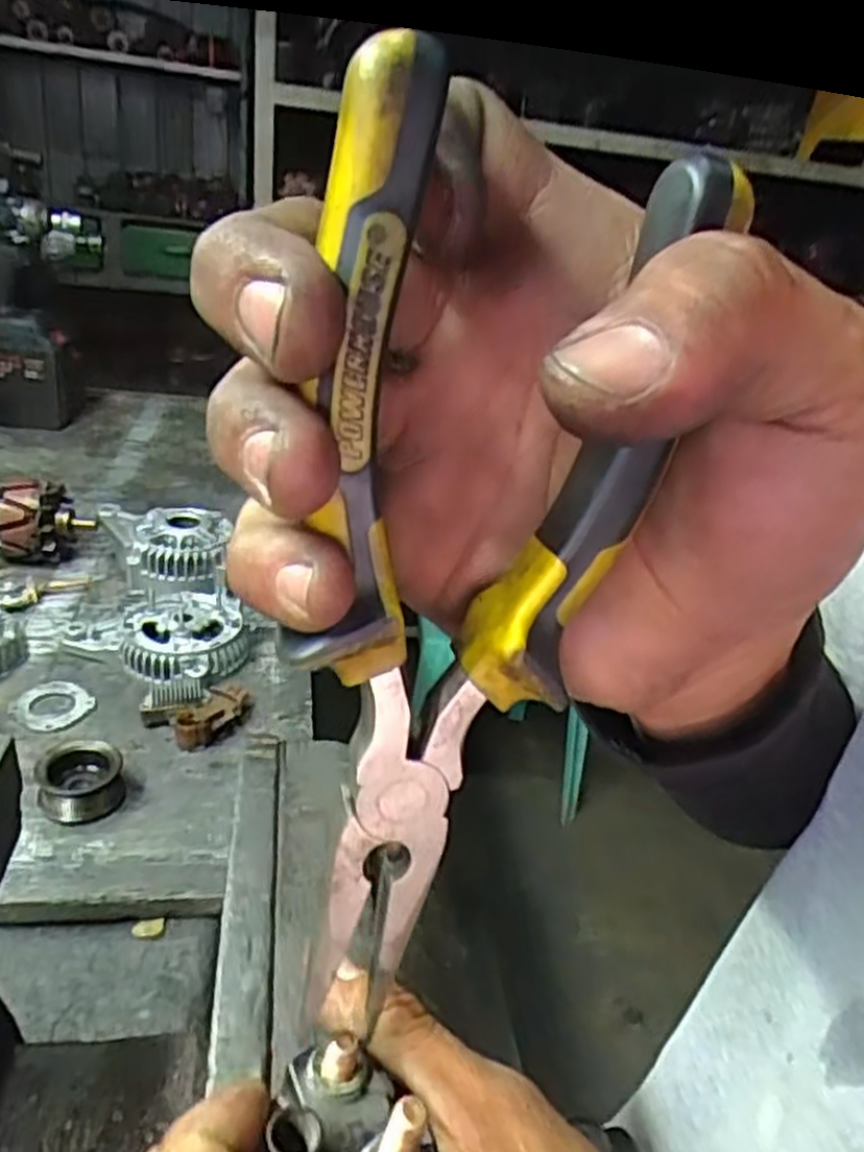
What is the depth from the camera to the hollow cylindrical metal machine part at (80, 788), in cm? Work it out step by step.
Edges: (36, 782), (125, 782)
Real span across the view ~ 6.7 cm
Span in pixels = 125 - 36 = 89 px
Focal length ~ 830 px
Depth = focal length * real span / span in pixels = 830 * 6.7 / 89 = 62.5 cm
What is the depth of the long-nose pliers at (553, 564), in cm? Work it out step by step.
Edges: (661, 176), (363, 1040)
Real span across the view ~ 17.3 cm
Span in pixels = sqrt((661 - 363)**2 + (1040 - 176)**2) = 914 px
Depth = focal length * real span / span in pixels = 830 * 17.3 / 914 = 15.7 cm
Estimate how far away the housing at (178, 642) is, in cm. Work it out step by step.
Edges: (122, 639), (249, 639)
Real span across the view ~ 12.3 cm
Span in pixels = 249 - 122 = 127 px
Depth = focal length * real span / span in pixels = 830 * 12.3 / 127 = 80.4 cm
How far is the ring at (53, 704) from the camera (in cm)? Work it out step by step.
Edges: (18, 723), (86, 690)
Real span across the view ~ 6.5 cm
Span in pixels = sqrt((86 - 18)**2 + (723 - 690)**2) = 76 px
Depth = focal length * real span / span in pixels = 830 * 6.5 / 76 = 71.0 cm
